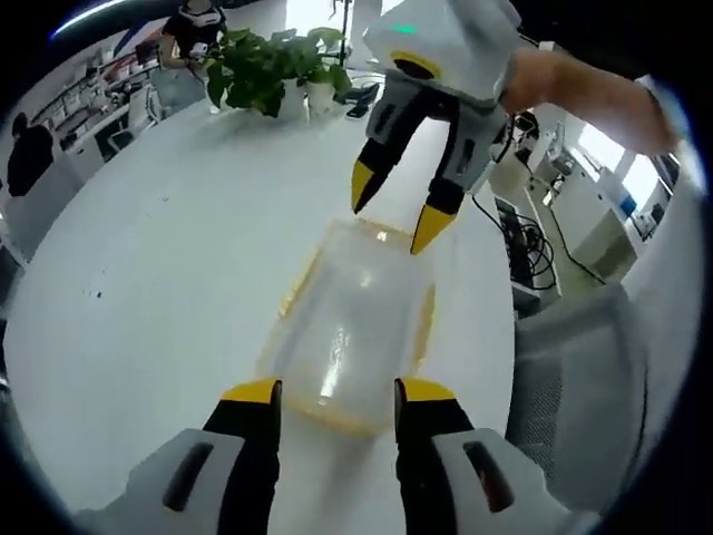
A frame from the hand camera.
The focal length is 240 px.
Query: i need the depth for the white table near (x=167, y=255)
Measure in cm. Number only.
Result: 26.8
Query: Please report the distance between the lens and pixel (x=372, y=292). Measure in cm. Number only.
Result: 26.9
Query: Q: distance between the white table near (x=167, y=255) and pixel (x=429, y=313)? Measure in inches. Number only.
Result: 14.4
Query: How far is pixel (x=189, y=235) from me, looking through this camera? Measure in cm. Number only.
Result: 29.1
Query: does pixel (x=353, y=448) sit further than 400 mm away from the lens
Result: No
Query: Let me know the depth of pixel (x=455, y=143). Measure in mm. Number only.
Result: 131
